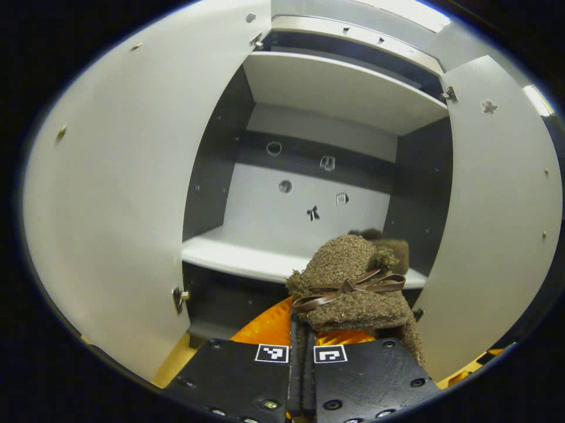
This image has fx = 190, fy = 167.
How far does the spot at <400, 239> lie from the point of view of this shot?
A: 26.8 cm
B: 41.7 cm
C: 17.2 cm
D: 11.1 cm

B: 41.7 cm

Which has the lower depth value, the fuzzy brown shoe near <348, 282> or the spot at <273, 299>?
A: the spot at <273, 299>
B: the fuzzy brown shoe near <348, 282>

B: the fuzzy brown shoe near <348, 282>

Work out how far the spot at <411, 188> is from the camera's viewpoint.
A: 40.6 cm
B: 10.2 cm
C: 80.8 cm
D: 20.4 cm

A: 40.6 cm

Please tell me the depth of the spot at <461, 275> as seen from the camera.
A: 3.8 cm
B: 8.2 cm
C: 17.7 cm
D: 1.8 cm

C: 17.7 cm

From the camera's point of view, is the spot at <348, 282> more than 4.7 cm away?
A: No
B: Yes

B: Yes

Compute the depth of the spot at <336, 315> in camera coordinates.
A: 8.1 cm
B: 4.8 cm
C: 13.8 cm

A: 8.1 cm

What is the true 3D distance from the spot at <400, 239> to the fuzzy brown shoe near <348, 282>?
A: 42.0 cm
B: 24.5 cm

A: 42.0 cm

